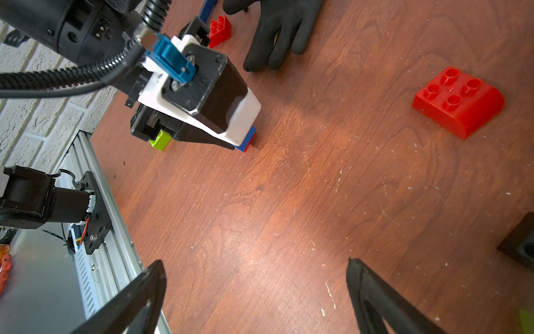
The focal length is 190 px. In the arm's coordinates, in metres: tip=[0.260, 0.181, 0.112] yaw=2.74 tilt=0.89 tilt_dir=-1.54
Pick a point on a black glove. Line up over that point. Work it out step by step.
Black glove: pixel (288, 17)
Where the gripper would land: (308, 252)
Offset right in the image ≈ 0.001 m
Offset up in the image ≈ 0.272 m
Image right, in the arm's axes = (cos(yaw), sin(yaw)) = (cos(2.74), sin(2.74)) = (-0.920, 0.391)
Image up, in the arm's axes = (-sin(yaw), cos(yaw)) = (-0.391, -0.920)
Move = offset right × image right + offset up × image up = 0.001 × (-0.920, 0.391) + 0.272 × (-0.391, -0.920) = (-0.107, -0.250) m
New position = tip + move = (0.260, 0.181) + (-0.107, -0.250) = (0.153, -0.069) m
Length of the move = √((-0.107)² + (-0.250)²) = 0.272 m
Lined up to begin with (within 0.02 m)? 0.272 ≥ 0.02, so no
